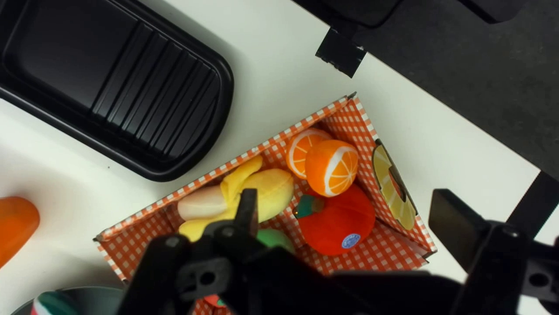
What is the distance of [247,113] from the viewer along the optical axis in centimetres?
36.0

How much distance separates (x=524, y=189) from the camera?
15.81 inches

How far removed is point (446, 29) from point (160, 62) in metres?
1.066

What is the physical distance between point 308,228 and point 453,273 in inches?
9.29

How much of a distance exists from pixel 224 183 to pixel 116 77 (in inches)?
6.40

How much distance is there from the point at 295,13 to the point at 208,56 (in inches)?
4.12

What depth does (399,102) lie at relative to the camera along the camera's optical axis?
368mm

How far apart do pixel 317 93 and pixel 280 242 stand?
168 mm

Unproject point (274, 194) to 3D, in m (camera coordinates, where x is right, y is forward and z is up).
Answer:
(-0.007, 0.328, -0.037)

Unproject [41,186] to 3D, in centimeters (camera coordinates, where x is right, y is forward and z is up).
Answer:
(-27.1, 36.3, -3.2)

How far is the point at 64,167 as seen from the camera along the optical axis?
361 millimetres

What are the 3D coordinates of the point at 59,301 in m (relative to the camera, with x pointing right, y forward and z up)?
(-0.237, 0.344, -0.154)

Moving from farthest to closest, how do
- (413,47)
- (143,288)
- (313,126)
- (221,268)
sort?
(413,47) > (313,126) > (221,268) > (143,288)

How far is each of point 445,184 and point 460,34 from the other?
92.4 cm

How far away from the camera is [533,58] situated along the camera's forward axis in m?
1.128

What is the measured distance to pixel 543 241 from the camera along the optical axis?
1.378ft

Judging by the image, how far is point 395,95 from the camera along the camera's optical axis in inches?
14.39

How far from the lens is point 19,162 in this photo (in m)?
0.356

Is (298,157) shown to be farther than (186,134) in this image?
No

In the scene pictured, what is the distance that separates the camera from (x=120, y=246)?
11.69 inches

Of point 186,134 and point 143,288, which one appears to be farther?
point 186,134

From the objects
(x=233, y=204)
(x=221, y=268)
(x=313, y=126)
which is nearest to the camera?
(x=221, y=268)

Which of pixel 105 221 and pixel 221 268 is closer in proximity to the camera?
pixel 221 268
